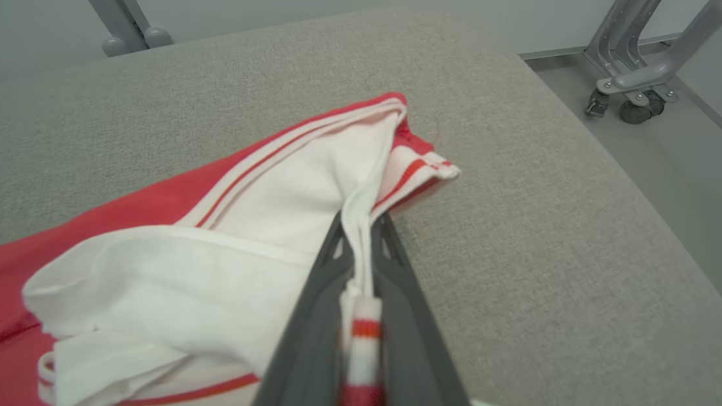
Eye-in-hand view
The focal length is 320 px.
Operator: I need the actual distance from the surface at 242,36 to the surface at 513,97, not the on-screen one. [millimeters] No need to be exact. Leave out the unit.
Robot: 254
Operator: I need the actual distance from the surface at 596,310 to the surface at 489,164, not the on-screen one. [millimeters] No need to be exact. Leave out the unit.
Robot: 102
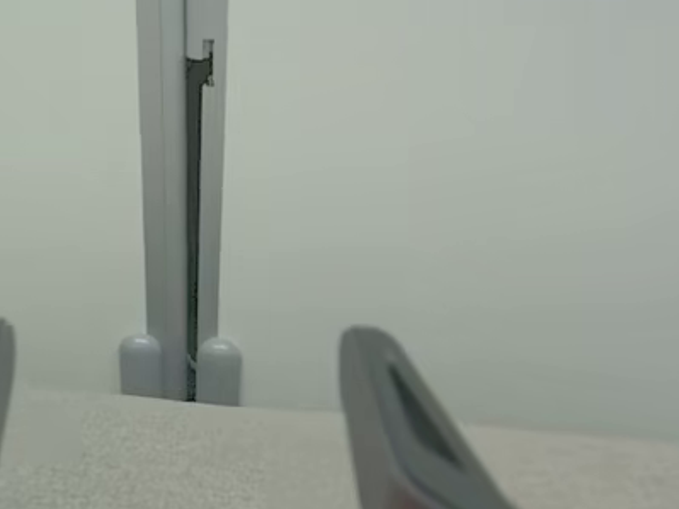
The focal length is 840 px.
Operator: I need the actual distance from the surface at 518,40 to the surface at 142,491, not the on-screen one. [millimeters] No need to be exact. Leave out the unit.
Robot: 419
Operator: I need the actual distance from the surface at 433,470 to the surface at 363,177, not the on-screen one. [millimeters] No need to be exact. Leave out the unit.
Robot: 582
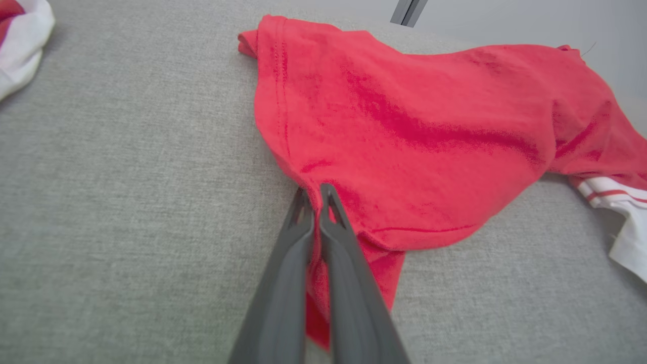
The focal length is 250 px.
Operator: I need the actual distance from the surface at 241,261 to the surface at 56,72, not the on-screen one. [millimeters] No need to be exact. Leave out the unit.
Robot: 172
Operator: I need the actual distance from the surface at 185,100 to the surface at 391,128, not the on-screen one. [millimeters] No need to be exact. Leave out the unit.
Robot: 129
